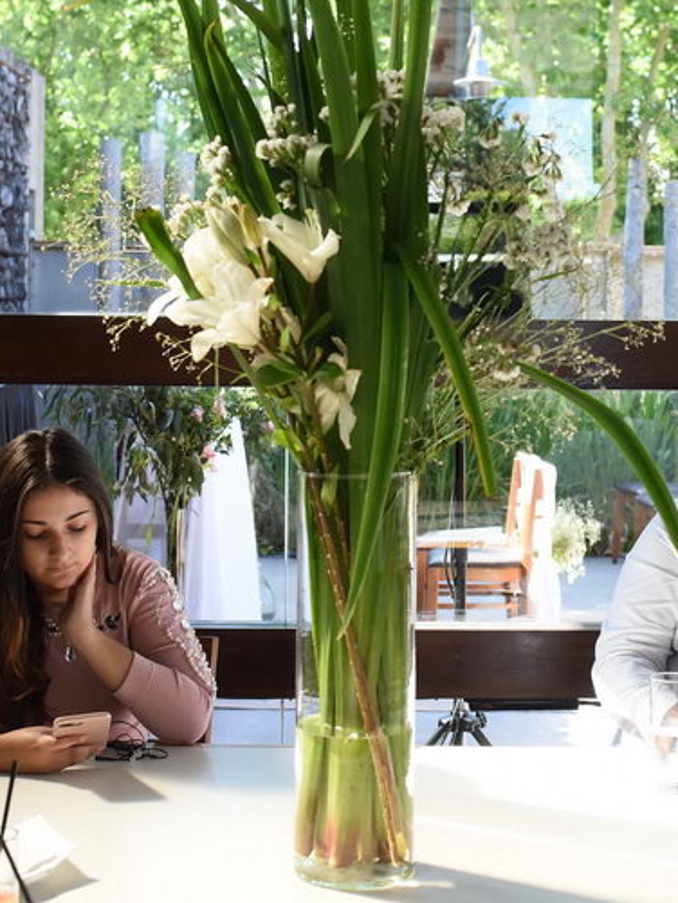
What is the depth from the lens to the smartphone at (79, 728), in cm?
221.3
